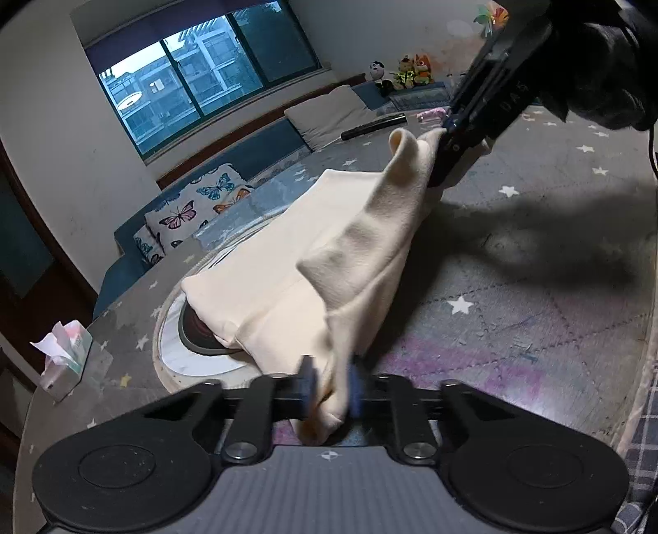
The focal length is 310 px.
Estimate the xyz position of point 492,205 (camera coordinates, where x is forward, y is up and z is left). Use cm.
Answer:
(25.3, 7.8, -15.1)

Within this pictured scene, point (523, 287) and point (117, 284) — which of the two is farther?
point (117, 284)

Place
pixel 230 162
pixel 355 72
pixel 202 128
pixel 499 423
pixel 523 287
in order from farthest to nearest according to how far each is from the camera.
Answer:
pixel 355 72
pixel 202 128
pixel 230 162
pixel 523 287
pixel 499 423

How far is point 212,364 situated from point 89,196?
1983 millimetres

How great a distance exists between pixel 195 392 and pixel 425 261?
197 millimetres

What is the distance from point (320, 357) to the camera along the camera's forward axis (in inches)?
7.07

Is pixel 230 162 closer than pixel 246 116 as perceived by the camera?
Yes

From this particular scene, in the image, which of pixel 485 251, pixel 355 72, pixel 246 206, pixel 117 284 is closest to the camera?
pixel 485 251

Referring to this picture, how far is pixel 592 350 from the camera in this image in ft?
0.397

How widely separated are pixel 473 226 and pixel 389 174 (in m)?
0.118

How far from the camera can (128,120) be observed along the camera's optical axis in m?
1.915

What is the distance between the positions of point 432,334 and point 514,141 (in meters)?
0.350

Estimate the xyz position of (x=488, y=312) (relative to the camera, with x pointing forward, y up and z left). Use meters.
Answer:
(0.174, -0.015, -0.098)

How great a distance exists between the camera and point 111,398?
0.901 feet

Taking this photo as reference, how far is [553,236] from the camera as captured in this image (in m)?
0.192

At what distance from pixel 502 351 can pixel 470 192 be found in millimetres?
195

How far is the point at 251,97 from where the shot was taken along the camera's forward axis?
7.662 feet

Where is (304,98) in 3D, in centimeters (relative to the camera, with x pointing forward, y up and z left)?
(240.4, 173.2, 24.4)

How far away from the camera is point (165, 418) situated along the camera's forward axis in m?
0.073

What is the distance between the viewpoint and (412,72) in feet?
6.350

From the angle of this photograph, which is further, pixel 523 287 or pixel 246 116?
pixel 246 116

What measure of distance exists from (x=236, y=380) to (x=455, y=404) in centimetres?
18.5

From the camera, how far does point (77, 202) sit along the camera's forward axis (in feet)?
4.586
